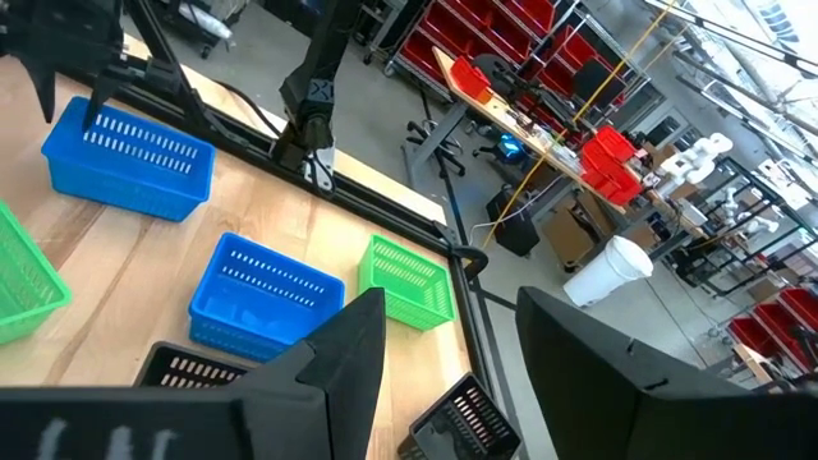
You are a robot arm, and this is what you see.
Going by the image alone, is the blue basket located at (x=132, y=165) on the right or the left of the black basket located at (x=462, y=429)? Left
Is the green basket located at (x=413, y=280) over 0.3 meters across? (yes/no) No
The blue basket located at (x=132, y=165) is fixed in place; which horizontal direction should the green basket located at (x=413, y=280) be shifted to reach it? Left
In the image, should the green basket located at (x=413, y=280) move up or down to reach the black basket located at (x=462, y=429)? Down
Which direction in the image, down or up, should the green basket located at (x=413, y=280) be moved toward the blue basket located at (x=132, y=165)? Up
